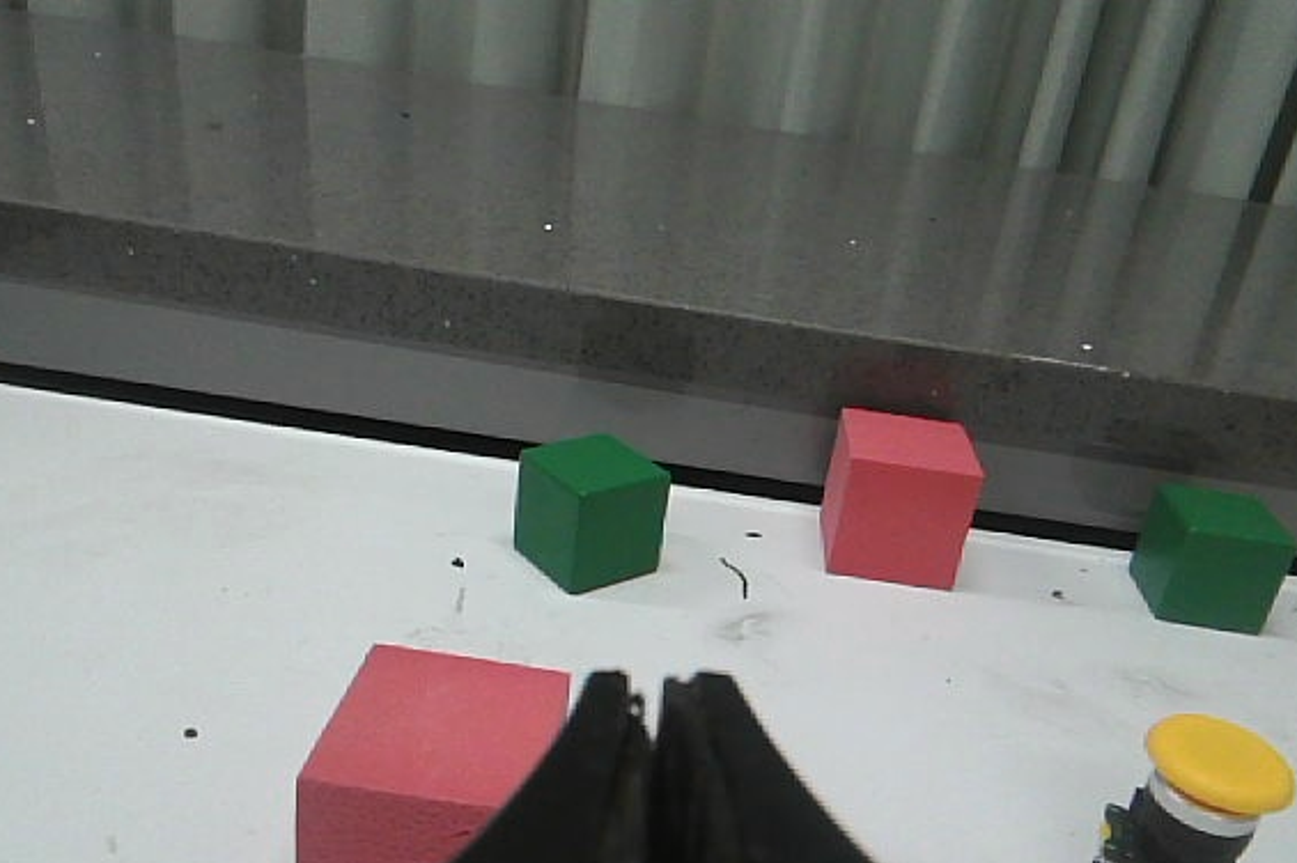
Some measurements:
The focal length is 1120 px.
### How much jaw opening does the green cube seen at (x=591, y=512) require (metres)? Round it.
0.07 metres

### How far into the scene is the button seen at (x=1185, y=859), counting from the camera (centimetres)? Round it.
31 centimetres

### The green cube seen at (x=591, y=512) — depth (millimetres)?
462 millimetres

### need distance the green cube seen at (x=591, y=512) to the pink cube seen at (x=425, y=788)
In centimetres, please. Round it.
20 centimetres

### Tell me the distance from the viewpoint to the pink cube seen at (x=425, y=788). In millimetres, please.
274 millimetres

